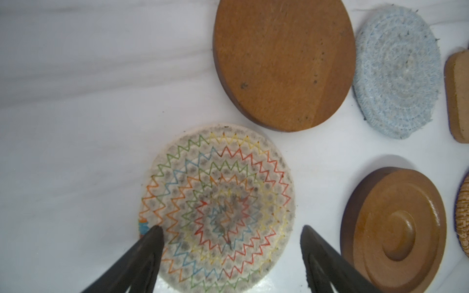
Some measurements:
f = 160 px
[request] What's the left-right separation from the fingertips to the cream woven coaster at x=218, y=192? A rough figure will do. Spell it out.
[reply] Left one centimetre
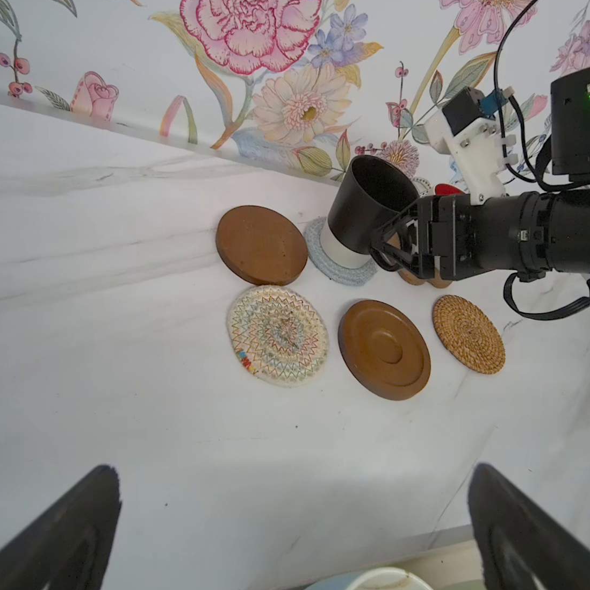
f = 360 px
[request] What's the left-right separation from the fingertips to the grey coaster at x=342, y=273? A rough figure will do. Spell it out.
[reply] Right six centimetres
